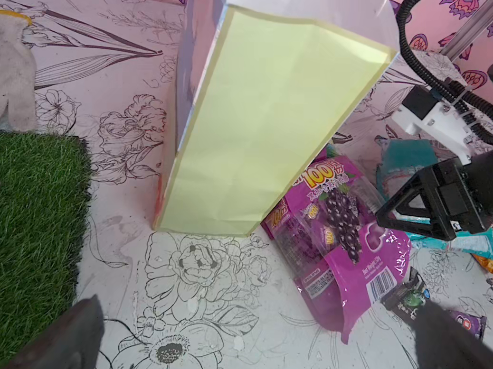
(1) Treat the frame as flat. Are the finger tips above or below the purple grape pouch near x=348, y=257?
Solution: Below
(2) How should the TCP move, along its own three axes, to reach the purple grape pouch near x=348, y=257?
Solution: 10.0 cm to the right / 16.8 cm down / 18.4 cm forward
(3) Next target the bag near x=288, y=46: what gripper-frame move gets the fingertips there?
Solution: 2.0 cm to the right / 5.1 cm up / 11.9 cm forward
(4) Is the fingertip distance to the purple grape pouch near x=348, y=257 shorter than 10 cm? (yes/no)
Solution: No
